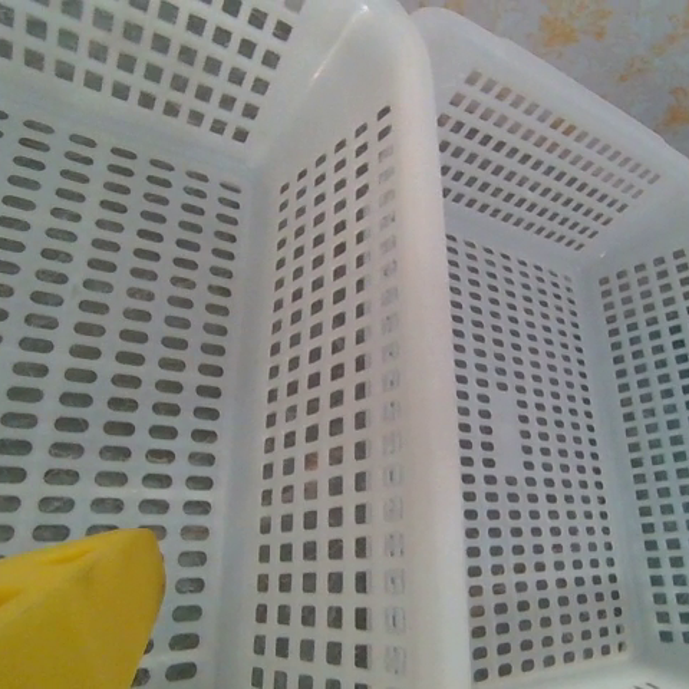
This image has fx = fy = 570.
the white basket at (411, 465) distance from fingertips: 8.5cm.
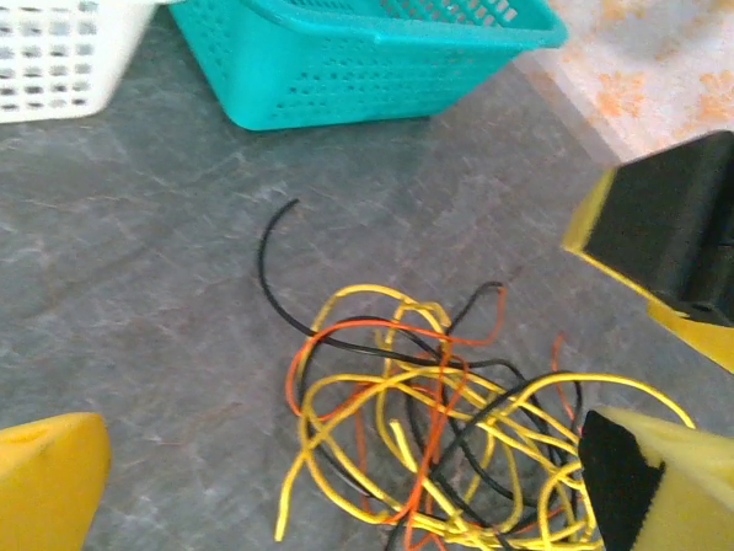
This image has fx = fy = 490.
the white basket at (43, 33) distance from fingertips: 19.8cm.
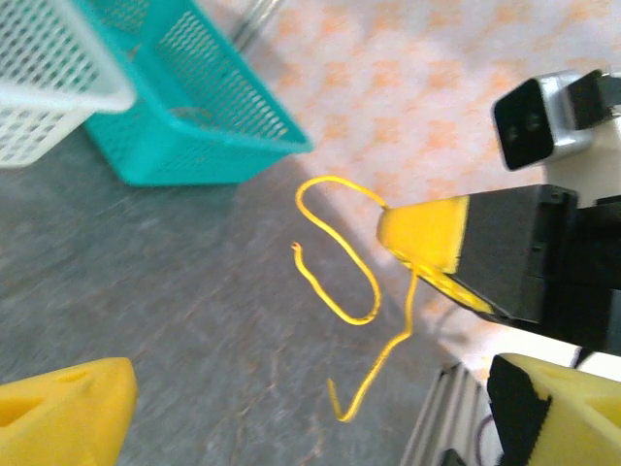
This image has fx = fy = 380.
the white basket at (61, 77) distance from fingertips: 32.8cm.
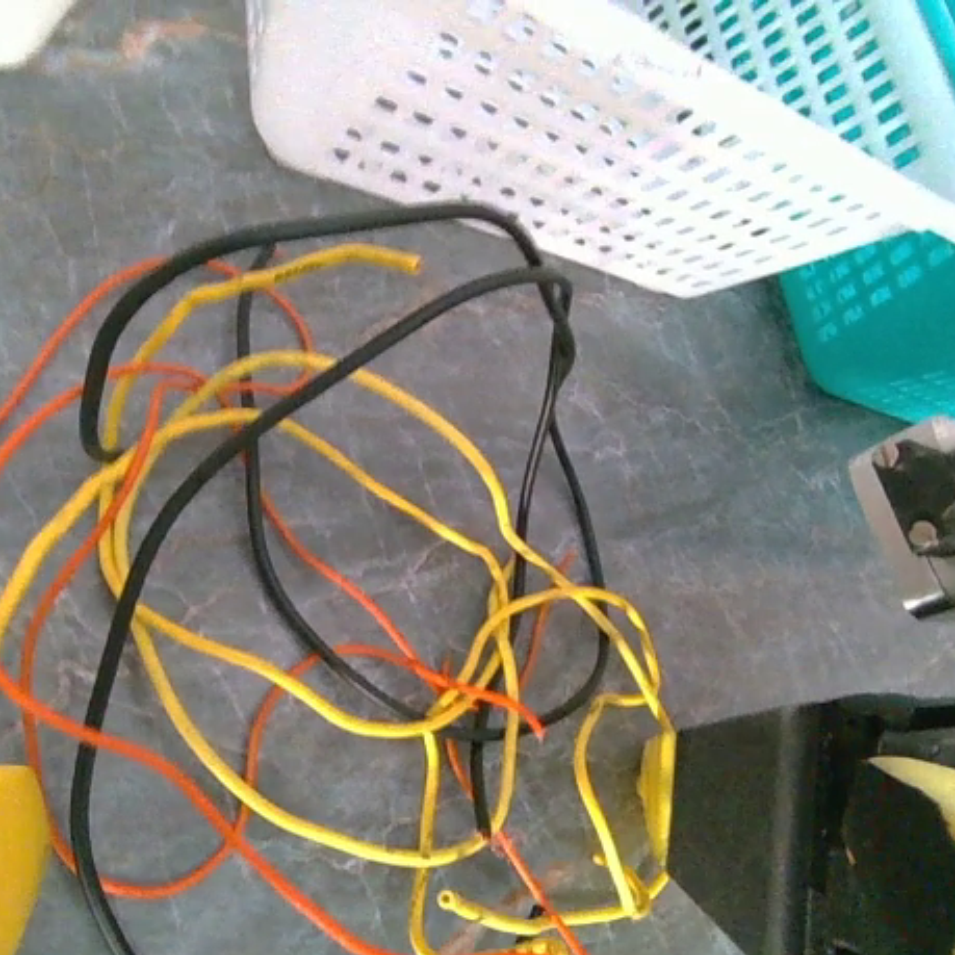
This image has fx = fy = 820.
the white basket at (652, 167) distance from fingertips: 19.6cm.
